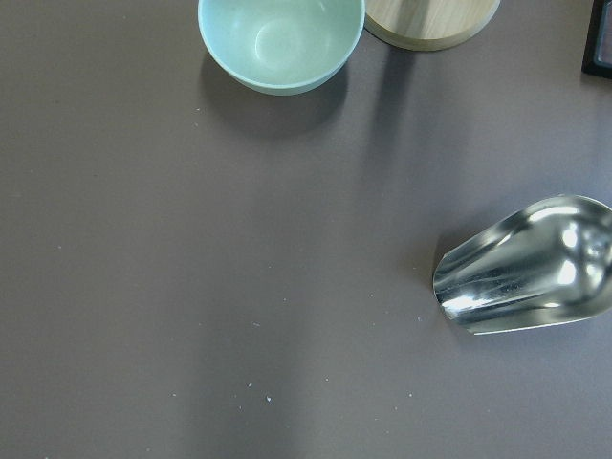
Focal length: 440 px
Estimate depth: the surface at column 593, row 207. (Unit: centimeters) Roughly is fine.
Approximately 35 cm

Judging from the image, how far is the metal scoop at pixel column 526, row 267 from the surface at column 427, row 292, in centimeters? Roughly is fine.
Approximately 8 cm

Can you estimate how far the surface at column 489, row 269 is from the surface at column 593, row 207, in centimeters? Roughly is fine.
Approximately 9 cm

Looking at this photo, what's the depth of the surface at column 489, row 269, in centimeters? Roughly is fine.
Approximately 36 cm

